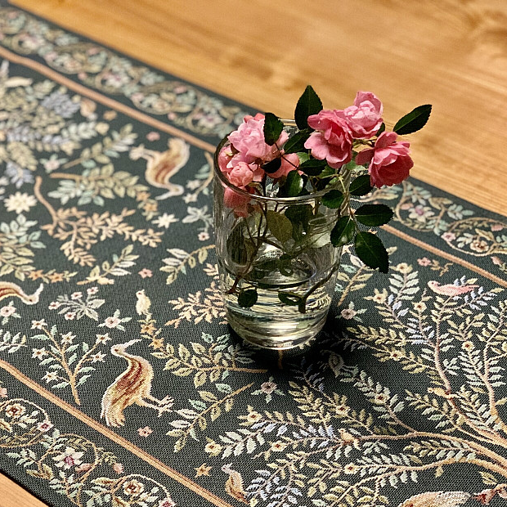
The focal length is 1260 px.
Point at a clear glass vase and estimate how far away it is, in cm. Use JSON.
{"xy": [274, 263], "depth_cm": 64.7}
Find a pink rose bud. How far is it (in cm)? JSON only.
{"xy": [387, 160], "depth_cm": 58.7}
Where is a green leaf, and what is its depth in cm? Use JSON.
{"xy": [307, 107], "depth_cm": 60.7}
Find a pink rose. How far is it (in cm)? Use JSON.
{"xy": [255, 140], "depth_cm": 60.0}
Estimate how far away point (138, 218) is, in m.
0.795
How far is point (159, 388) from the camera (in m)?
0.689
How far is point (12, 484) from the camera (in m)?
0.655
